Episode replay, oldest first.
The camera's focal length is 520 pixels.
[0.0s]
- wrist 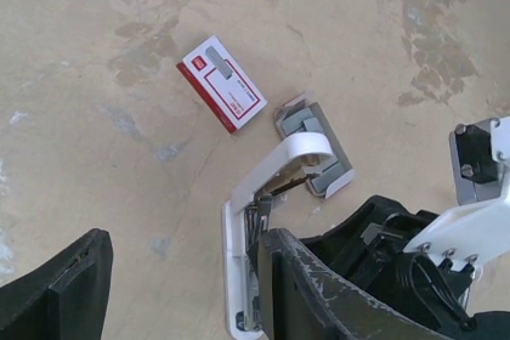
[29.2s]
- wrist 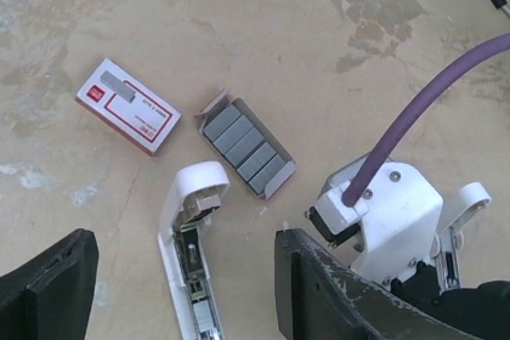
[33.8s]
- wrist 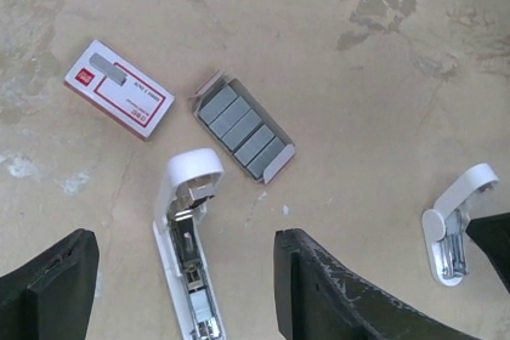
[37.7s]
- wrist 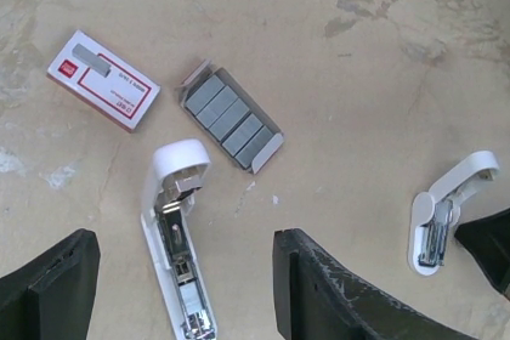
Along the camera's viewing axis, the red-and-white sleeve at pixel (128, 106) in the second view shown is 374 mm out.
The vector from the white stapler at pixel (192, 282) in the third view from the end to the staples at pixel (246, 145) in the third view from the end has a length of 113 mm.
